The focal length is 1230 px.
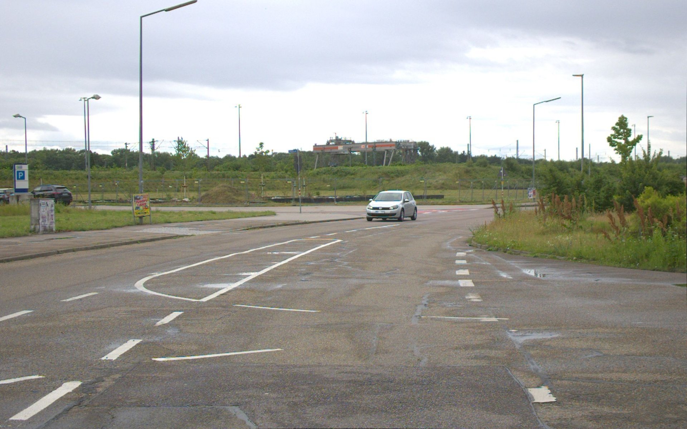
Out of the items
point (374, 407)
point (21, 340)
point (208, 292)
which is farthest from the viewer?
point (208, 292)

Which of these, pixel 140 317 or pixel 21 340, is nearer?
pixel 21 340

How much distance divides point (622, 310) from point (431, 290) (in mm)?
4271

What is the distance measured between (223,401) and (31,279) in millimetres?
12936

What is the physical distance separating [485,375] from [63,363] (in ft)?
12.5

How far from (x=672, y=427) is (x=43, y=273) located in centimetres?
1629

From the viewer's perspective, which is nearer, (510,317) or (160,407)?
(160,407)

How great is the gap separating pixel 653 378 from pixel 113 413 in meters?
4.66

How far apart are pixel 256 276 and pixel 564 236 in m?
15.1

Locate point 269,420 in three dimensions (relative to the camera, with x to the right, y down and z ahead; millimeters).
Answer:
(-495, 1449, 8499)

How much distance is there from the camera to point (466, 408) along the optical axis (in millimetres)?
8898

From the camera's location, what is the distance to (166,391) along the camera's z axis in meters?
9.60

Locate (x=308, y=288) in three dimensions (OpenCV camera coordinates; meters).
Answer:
(-0.53, 1.27, 20.00)

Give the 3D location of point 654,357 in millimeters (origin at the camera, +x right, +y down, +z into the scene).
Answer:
(3034, 1417, 11865)

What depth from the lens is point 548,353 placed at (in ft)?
39.5

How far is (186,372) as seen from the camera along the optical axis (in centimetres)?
1067

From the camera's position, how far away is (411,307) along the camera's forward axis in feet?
55.8

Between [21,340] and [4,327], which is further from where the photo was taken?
[4,327]

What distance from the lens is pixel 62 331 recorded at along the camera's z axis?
13.6 metres

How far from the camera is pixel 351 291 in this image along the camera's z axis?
64.3 ft

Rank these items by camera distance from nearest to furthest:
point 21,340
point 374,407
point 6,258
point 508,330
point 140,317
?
point 374,407, point 21,340, point 508,330, point 140,317, point 6,258

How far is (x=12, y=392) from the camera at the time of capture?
31.5 ft

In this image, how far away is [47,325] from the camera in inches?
560
